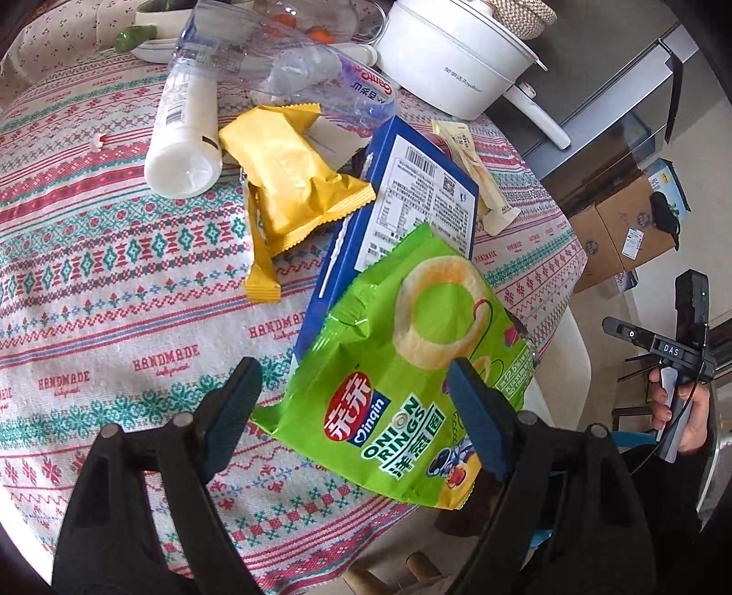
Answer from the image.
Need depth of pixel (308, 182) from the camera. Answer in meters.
Pixel (308, 182) sits about 0.139 m away.
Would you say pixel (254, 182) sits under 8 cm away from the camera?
No.
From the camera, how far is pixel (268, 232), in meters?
The depth is 0.159 m.
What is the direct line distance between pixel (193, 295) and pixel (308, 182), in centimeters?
Around 9.0 cm, point to point.
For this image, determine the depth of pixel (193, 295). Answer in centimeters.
That's 14.1 cm.
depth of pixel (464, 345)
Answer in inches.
It's 5.6 in away.
